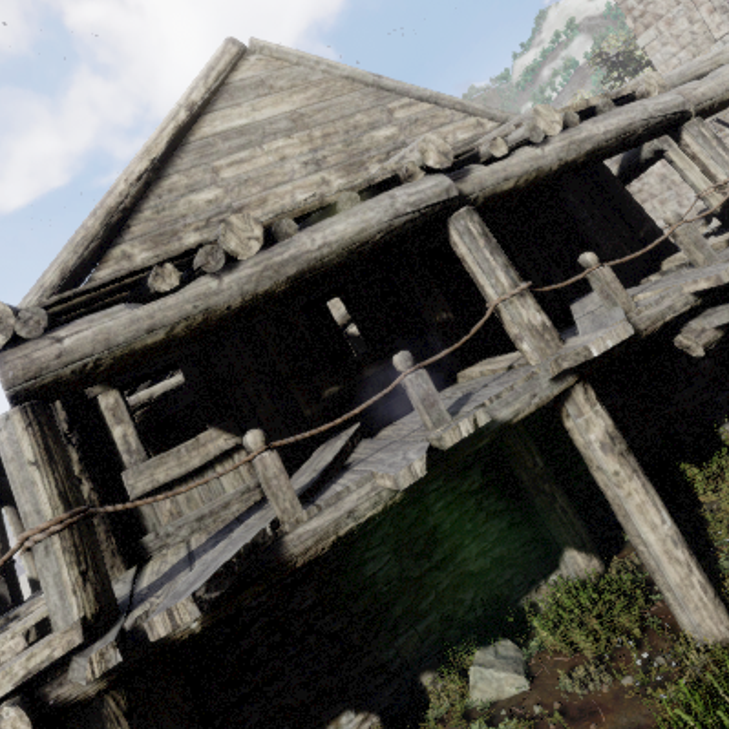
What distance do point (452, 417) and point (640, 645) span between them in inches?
120

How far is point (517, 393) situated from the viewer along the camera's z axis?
18.2ft

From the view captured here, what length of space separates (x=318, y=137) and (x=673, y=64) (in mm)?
15539

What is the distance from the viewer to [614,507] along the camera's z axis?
5.83 metres

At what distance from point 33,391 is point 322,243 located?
273cm

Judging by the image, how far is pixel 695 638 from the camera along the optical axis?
5676 mm

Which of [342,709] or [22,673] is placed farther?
[342,709]

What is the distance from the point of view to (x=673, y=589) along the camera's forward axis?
566cm

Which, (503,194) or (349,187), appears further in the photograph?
(503,194)

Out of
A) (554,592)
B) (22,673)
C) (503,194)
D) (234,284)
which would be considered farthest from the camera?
(554,592)

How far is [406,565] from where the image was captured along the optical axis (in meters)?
7.23

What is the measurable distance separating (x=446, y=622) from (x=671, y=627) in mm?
2381

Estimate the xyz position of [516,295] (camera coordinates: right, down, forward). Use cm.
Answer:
(152, -73, 584)

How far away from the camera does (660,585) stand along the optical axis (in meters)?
5.75

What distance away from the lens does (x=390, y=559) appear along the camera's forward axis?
718 centimetres

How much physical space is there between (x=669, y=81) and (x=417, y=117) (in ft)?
15.2

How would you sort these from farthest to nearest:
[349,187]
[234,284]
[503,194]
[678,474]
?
1. [678,474]
2. [503,194]
3. [349,187]
4. [234,284]

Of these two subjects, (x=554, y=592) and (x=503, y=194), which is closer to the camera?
(x=503, y=194)

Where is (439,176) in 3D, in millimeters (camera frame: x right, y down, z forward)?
(797, -2040, 6062)

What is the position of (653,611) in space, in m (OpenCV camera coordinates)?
(3.04, 2.55, 6.52)

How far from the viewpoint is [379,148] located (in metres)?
8.83

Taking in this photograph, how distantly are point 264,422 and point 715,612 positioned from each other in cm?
493

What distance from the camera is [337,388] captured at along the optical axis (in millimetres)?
7433
